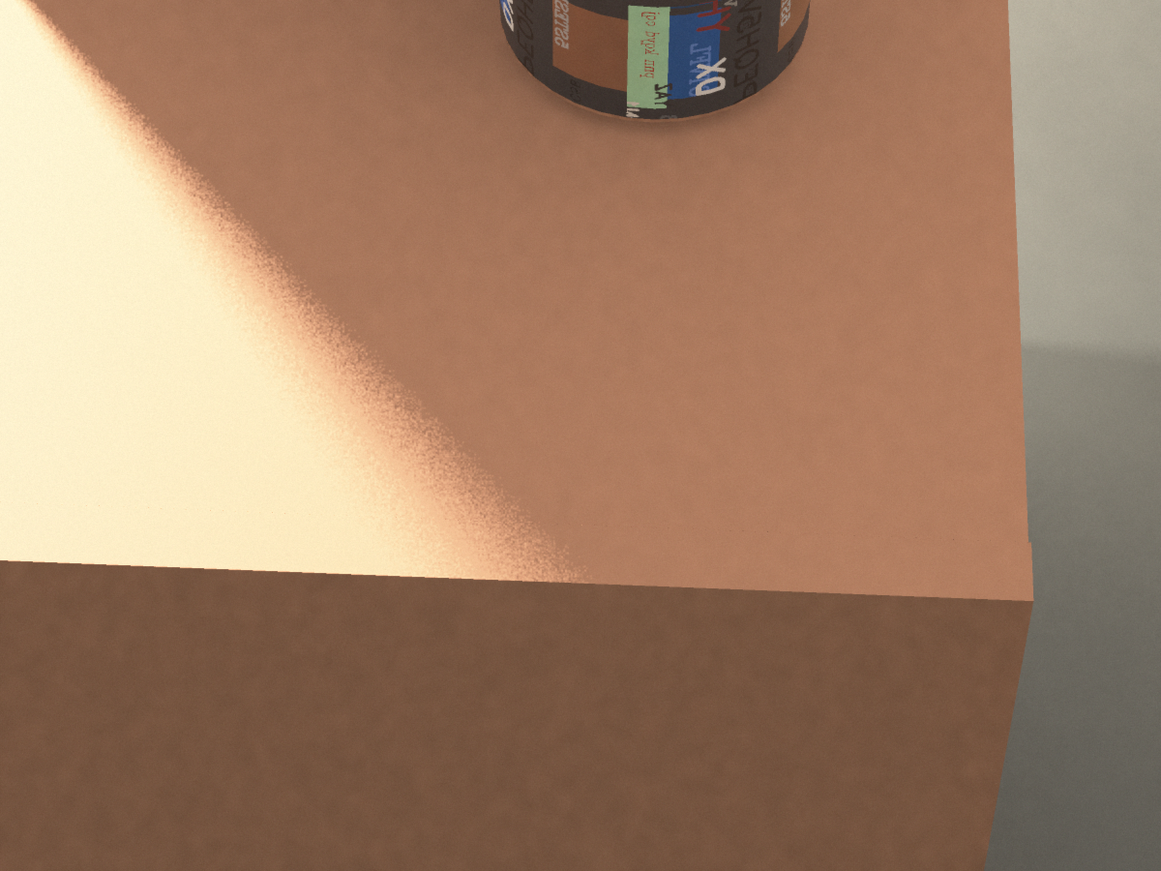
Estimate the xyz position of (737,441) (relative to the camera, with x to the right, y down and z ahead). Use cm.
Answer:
(3.1, 0.1, 68.2)

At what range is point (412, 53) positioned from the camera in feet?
2.443

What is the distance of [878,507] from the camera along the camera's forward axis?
673 mm

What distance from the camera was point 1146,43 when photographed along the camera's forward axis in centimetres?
140.1

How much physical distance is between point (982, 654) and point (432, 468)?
4.41 inches

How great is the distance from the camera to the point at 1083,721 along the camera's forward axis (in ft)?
3.958

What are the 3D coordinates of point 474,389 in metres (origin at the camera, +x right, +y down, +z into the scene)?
(-0.021, -0.009, 0.690)

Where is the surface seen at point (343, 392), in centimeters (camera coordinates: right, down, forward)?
(-4.7, -0.8, 68.9)

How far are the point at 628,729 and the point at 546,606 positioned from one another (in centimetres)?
4.5

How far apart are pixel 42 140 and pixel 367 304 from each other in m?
0.082

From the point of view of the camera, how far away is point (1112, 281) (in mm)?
1326

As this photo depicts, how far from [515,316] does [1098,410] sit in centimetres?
62.2

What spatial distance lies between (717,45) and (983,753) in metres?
0.153

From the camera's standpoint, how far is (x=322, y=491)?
2.214 ft

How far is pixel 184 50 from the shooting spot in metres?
0.745

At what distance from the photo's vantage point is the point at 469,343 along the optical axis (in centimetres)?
69.7

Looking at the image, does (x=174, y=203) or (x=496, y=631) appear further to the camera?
(x=174, y=203)

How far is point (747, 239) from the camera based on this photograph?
71.4 cm

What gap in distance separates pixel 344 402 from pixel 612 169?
0.265 ft

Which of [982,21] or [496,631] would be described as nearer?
[496,631]
